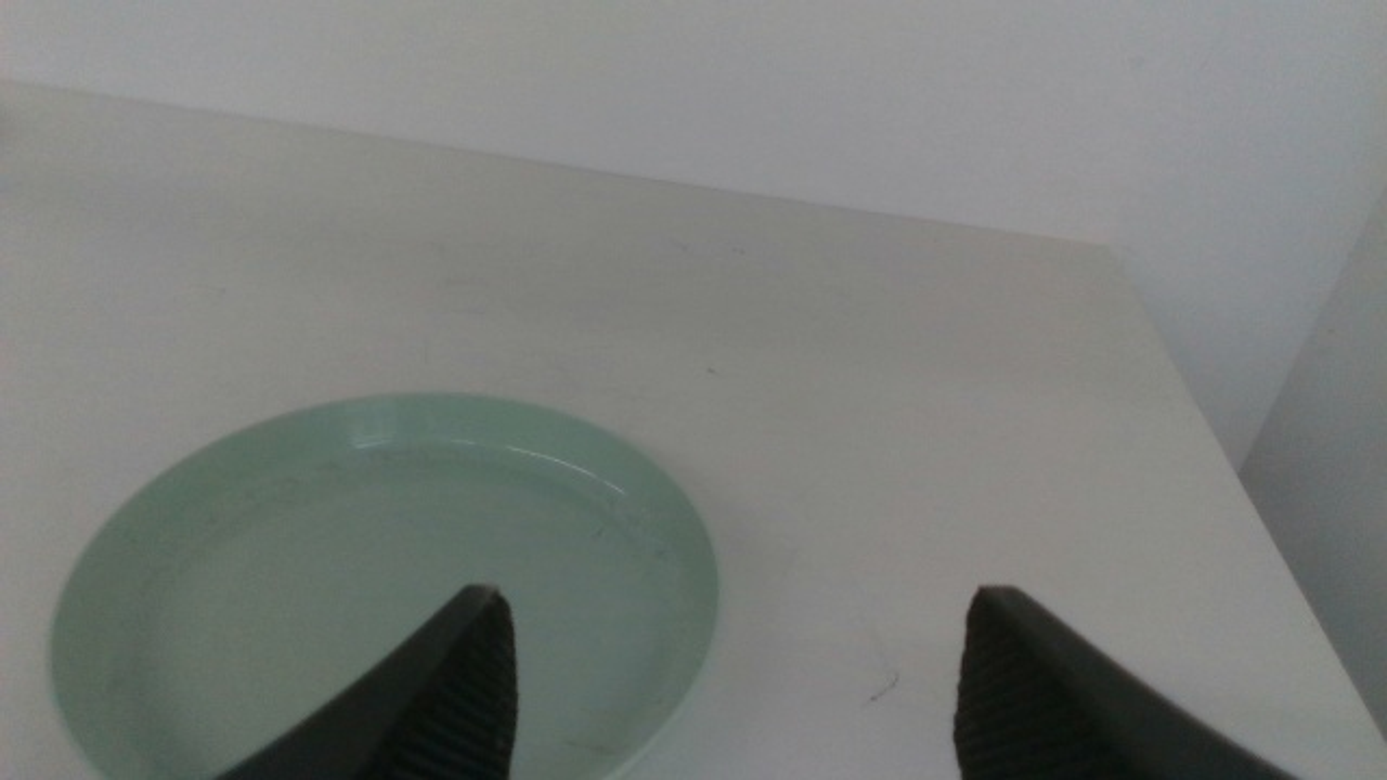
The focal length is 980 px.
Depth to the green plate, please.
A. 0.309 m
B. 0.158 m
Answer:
A.
